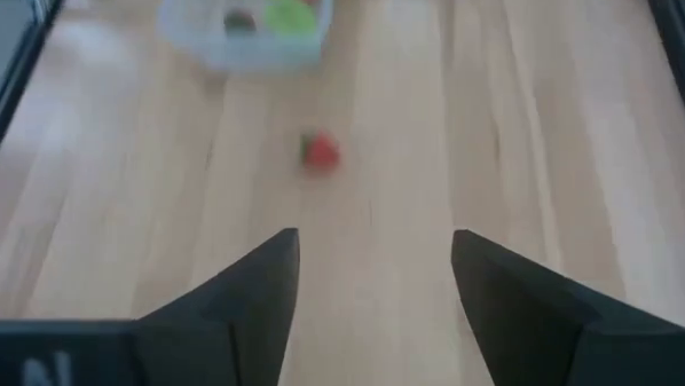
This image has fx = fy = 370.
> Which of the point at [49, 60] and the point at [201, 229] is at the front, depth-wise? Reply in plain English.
The nearer to the camera, of the point at [49, 60] and the point at [201, 229], is the point at [201, 229].
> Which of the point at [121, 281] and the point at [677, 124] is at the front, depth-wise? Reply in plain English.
The nearer to the camera, of the point at [121, 281] and the point at [677, 124], is the point at [121, 281].
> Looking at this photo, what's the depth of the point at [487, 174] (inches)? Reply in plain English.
From where the picture was taken, the point at [487, 174] is about 14.5 inches away.
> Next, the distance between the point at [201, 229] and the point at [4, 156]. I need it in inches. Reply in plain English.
The direct distance between the point at [201, 229] and the point at [4, 156] works out to 9.3 inches.
